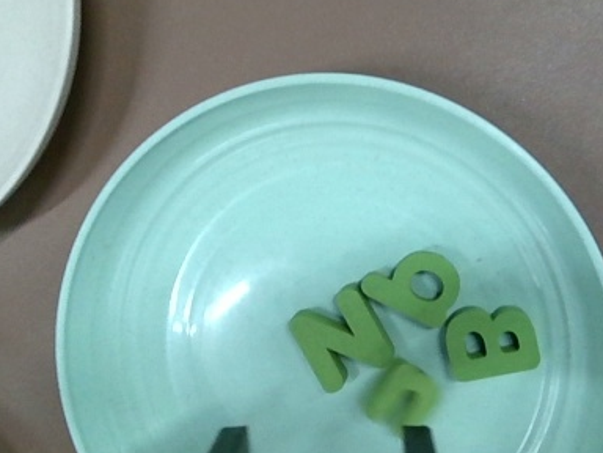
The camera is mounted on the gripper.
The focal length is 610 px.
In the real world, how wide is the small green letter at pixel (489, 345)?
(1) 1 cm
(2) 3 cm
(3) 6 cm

2

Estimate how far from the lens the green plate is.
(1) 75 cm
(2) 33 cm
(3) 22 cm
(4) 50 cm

3

